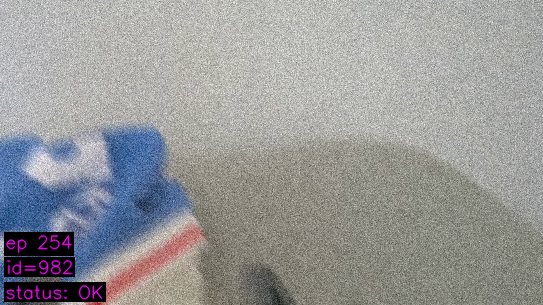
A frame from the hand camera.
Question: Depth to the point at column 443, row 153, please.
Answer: 61.3 centimeters

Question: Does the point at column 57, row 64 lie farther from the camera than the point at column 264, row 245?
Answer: Yes

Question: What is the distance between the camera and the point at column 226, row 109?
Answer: 49.8 centimeters

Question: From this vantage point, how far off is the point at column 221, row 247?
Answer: 27.8 centimeters

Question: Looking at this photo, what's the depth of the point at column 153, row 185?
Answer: 23.1 centimeters

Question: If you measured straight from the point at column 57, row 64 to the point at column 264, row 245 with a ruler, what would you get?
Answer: 26.7 centimeters

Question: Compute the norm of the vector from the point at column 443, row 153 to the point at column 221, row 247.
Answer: 40.4 centimeters

